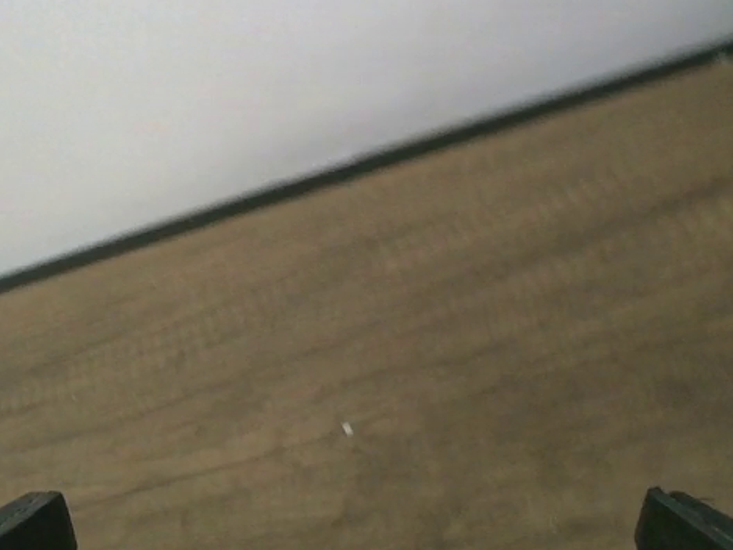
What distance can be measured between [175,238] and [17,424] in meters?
0.15

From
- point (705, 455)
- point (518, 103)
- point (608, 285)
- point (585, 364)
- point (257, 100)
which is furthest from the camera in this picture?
point (518, 103)

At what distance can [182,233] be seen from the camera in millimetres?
414

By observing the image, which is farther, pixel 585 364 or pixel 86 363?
pixel 86 363

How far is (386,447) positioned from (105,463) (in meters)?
0.15

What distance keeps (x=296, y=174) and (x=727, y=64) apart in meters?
0.28

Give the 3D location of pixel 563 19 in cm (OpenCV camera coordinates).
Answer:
(12.2, -15.8, 38.9)

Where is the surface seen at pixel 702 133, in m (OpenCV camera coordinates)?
(0.193, -0.081, 0.359)

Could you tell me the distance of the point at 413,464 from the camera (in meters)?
0.28

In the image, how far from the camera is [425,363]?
0.31 meters

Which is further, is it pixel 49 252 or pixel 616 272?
pixel 49 252

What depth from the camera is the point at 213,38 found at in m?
0.35

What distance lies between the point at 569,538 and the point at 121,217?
35.5 cm

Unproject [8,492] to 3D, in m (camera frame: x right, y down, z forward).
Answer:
(-0.195, 0.119, 0.317)

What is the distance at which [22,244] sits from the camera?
435 mm

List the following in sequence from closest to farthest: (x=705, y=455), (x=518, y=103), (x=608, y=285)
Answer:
(x=705, y=455), (x=608, y=285), (x=518, y=103)

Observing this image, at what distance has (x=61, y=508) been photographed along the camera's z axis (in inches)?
3.49

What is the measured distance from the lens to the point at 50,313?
1.282 feet

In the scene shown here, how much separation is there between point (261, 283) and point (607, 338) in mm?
194

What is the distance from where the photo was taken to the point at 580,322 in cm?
30.5

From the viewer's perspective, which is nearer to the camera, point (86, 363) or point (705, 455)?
point (705, 455)

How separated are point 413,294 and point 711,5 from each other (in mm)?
277

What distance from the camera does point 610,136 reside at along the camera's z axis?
0.37m
